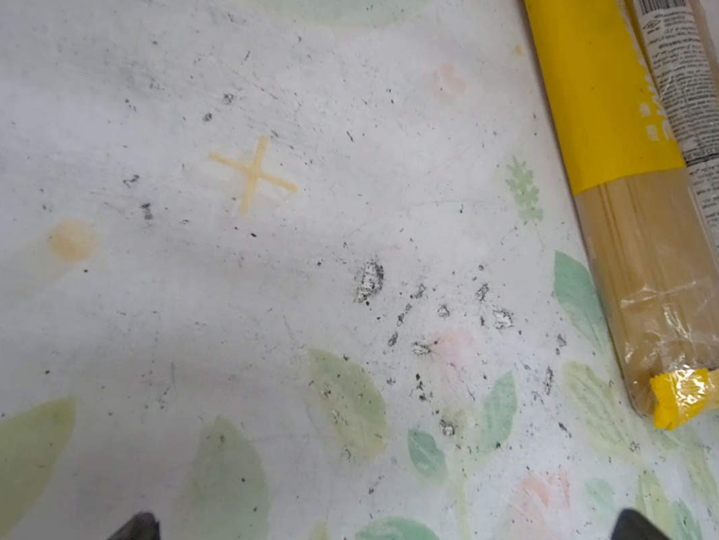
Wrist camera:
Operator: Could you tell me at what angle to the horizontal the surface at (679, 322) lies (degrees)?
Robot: 12
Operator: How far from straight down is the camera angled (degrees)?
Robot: 28
